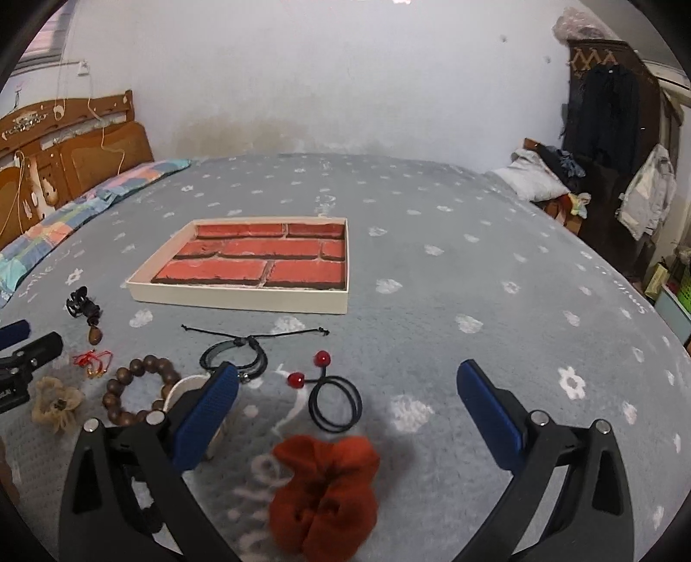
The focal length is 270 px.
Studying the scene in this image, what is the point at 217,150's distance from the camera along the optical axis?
1.377 meters

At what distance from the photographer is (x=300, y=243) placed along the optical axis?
1.574 feet

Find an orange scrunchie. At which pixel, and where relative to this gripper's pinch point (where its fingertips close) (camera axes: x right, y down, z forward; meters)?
(324, 489), offset (-0.015, 0.093, 0.003)

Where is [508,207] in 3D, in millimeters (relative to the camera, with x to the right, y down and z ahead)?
(613, -290, 840)

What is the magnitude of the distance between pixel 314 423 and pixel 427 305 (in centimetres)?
21.5

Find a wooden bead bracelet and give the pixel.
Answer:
(138,394)

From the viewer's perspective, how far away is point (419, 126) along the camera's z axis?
136.0 centimetres

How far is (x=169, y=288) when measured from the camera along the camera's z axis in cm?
30.2

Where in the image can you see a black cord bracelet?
(236, 352)

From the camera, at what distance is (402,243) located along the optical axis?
0.501 metres

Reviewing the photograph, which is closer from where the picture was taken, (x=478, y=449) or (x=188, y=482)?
(x=188, y=482)

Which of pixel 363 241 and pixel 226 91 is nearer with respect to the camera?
pixel 363 241

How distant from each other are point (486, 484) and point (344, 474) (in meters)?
0.123

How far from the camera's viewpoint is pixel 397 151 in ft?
4.783

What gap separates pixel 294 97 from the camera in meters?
1.239

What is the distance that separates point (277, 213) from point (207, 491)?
58.4cm

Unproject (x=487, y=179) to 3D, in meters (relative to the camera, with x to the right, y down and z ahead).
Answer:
(0.788, -0.583, 1.254)

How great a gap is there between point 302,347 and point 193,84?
1.785m

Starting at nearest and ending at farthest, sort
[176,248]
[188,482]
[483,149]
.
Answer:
1. [188,482]
2. [176,248]
3. [483,149]

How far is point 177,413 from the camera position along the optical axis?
0.225 ft
